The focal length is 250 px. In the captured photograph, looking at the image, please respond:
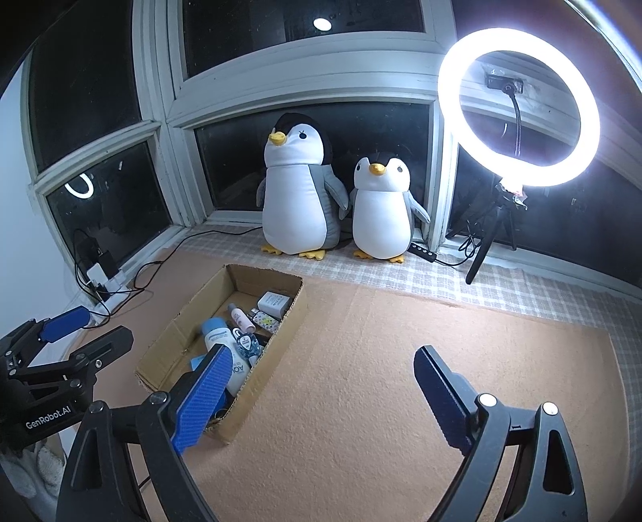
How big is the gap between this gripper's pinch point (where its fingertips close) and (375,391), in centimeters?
21.0

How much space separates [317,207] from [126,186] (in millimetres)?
573

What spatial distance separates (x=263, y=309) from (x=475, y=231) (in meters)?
0.43

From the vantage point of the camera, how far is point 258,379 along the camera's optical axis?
28.3cm

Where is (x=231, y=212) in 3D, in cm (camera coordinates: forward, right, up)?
(72.5, -28.6, 20.8)

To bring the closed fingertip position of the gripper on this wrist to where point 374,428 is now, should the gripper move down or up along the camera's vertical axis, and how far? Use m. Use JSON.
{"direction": "down", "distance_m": 0.144}

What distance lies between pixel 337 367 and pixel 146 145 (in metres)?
0.79

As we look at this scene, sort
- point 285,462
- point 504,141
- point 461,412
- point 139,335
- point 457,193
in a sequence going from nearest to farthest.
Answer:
point 461,412, point 285,462, point 504,141, point 139,335, point 457,193

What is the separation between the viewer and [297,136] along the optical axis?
0.41 m

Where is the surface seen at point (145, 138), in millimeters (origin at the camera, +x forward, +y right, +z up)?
(492, -514, 406)

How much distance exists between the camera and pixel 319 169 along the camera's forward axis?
448mm

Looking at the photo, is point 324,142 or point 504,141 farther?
point 324,142

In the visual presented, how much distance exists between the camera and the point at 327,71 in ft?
1.11

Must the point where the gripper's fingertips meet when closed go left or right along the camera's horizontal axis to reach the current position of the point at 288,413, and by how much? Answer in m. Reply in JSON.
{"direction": "left", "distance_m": 0.045}

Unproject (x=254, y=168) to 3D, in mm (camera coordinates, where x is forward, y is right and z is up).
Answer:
(608, -183, 300)

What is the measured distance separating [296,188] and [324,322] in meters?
0.25

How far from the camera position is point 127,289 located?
48.5 centimetres

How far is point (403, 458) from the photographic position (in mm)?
220

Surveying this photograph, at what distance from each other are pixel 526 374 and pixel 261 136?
739 millimetres

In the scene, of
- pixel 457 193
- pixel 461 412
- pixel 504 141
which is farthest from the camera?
pixel 457 193

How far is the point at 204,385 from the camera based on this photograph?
0.08 metres

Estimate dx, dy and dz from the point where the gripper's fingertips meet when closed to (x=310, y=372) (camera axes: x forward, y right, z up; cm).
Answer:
(19.6, -1.7, -9.3)

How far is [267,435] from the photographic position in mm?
256

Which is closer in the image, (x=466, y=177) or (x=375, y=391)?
(x=375, y=391)

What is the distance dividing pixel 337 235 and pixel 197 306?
12.36 inches

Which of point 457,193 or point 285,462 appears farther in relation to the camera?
point 457,193

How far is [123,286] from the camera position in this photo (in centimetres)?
47.6
